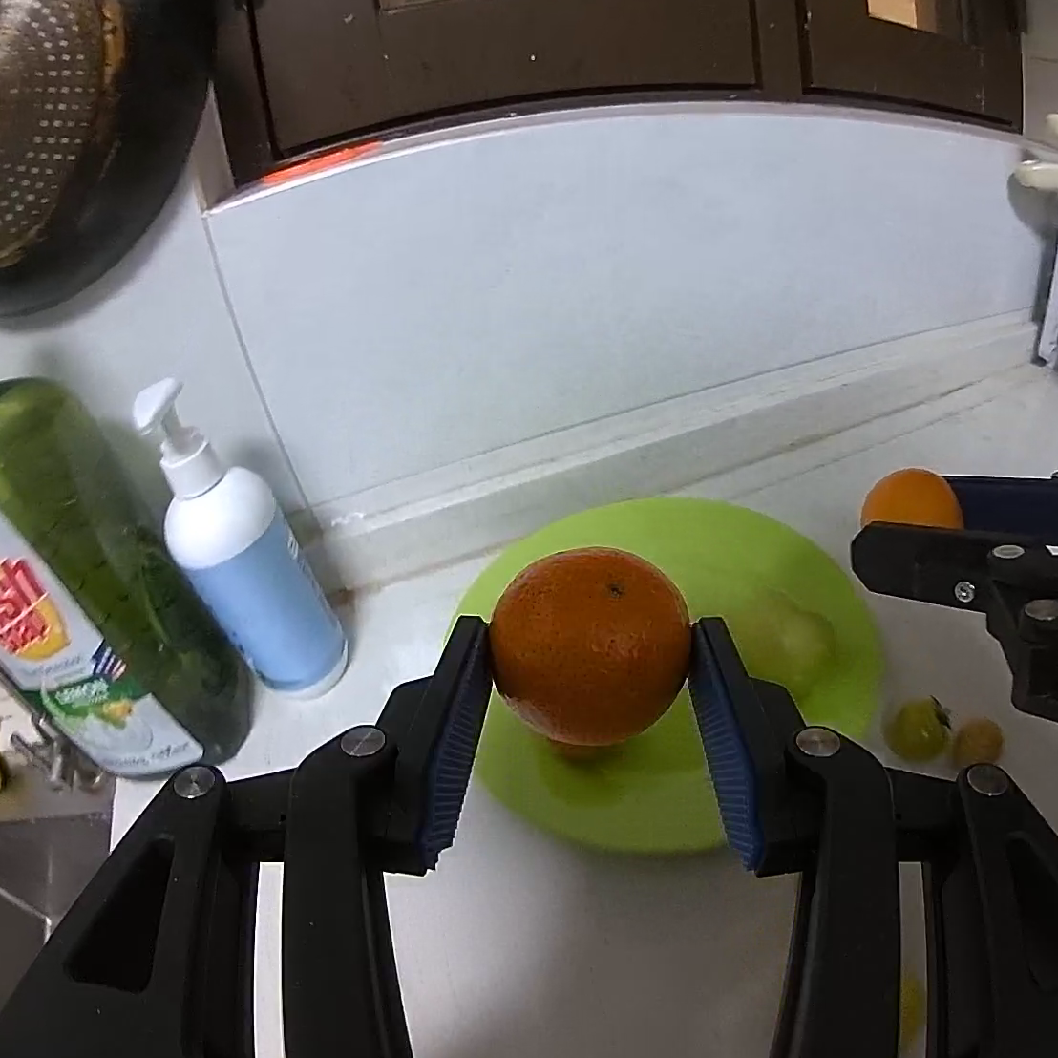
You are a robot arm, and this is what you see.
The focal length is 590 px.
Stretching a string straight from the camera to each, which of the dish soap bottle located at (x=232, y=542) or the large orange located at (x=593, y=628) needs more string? the dish soap bottle
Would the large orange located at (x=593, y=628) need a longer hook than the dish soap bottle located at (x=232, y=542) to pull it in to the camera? no
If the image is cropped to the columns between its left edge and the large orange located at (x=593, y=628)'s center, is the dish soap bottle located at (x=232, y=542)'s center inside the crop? yes
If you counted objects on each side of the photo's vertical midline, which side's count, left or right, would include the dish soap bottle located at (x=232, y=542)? left
